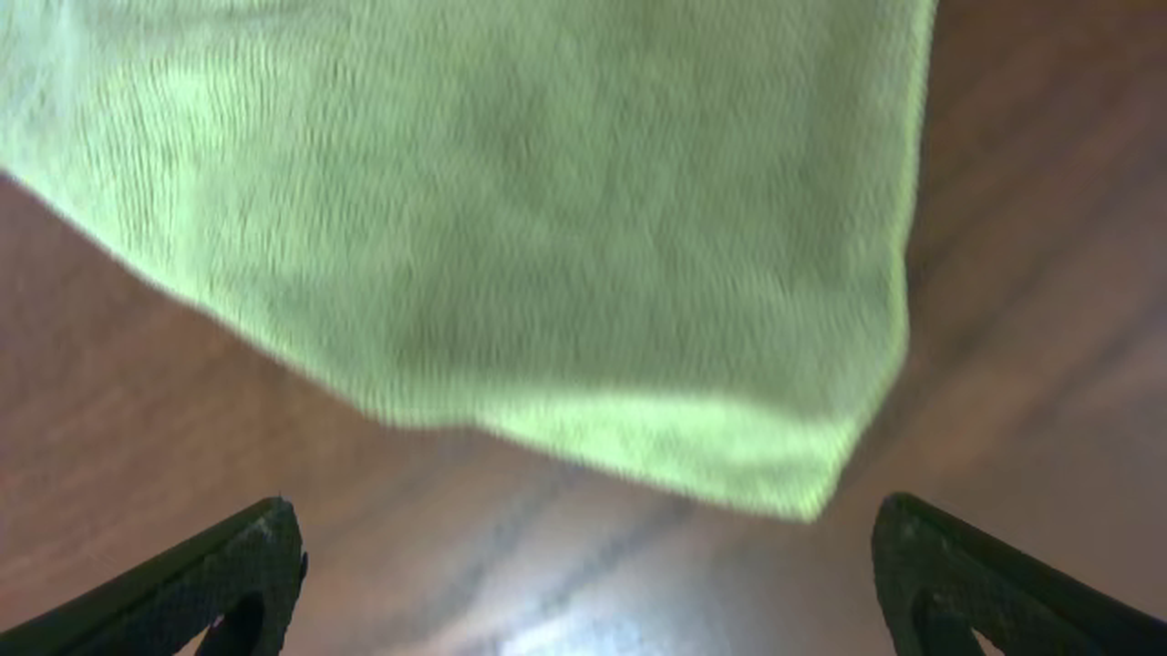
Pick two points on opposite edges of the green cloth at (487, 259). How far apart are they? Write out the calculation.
True span: about 21.2 cm
Endpoints: (121, 259), (901, 259)
Span in the image = 901 - 121 = 780 px
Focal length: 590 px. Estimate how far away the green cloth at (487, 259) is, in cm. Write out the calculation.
Depth = focal length * true span / span in the image = 590 * 21.2 / 780 = 16.0 cm
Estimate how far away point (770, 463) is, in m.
0.144
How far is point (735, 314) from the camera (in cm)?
14.3
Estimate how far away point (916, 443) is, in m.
0.143
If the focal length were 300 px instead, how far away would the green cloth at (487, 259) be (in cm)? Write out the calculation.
Depth = focal length * true span / span in the image = 300 * 21.2 / 780 = 8.2 cm
